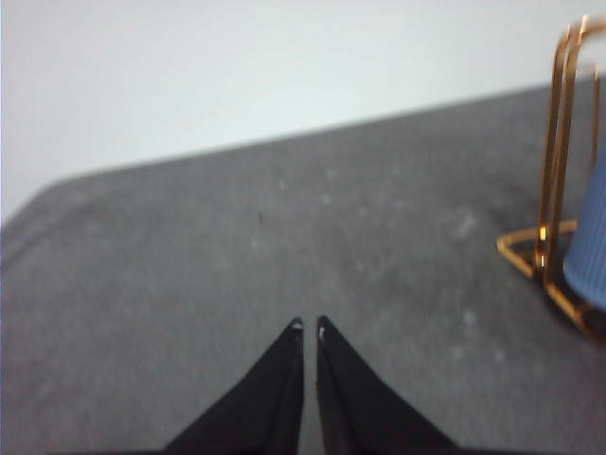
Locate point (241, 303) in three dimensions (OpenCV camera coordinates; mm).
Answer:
(-56, 62, 352)

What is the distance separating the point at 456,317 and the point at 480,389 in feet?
0.197

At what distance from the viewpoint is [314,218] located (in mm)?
453

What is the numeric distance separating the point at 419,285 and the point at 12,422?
299 millimetres

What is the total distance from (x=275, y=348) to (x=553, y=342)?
0.234 m

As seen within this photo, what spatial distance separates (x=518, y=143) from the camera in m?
0.531

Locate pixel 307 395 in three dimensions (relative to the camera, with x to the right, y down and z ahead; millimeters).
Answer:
(-2, 103, 264)

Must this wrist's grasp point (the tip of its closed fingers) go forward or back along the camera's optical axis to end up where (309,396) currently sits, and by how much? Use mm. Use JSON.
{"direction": "forward", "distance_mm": 140}

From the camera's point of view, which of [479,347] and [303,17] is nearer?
[479,347]

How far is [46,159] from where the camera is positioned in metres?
0.683

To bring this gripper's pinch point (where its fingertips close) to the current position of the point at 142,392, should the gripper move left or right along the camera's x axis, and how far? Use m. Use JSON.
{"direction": "left", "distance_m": 0.113}

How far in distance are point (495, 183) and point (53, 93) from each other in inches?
24.56

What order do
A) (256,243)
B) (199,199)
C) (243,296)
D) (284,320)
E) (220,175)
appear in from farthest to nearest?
(220,175) → (199,199) → (256,243) → (243,296) → (284,320)

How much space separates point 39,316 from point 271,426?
1.277ft

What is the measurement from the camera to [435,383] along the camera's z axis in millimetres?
257

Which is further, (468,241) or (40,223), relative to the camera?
(40,223)

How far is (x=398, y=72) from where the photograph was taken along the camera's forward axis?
0.681 meters

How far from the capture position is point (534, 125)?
1.870 feet

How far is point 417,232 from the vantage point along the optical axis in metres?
0.398

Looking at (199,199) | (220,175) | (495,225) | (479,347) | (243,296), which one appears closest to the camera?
(479,347)

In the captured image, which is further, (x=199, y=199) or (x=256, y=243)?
(x=199, y=199)

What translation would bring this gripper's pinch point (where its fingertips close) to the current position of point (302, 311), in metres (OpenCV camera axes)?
(-0.007, 0.035, 0.208)

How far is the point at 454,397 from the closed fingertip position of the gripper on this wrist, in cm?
16.3

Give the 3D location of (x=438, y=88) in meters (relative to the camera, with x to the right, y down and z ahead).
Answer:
(0.209, -0.227, 0.701)

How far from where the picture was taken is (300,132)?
709 mm

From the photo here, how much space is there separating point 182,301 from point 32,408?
12.4cm

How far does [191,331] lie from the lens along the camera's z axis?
0.333 m
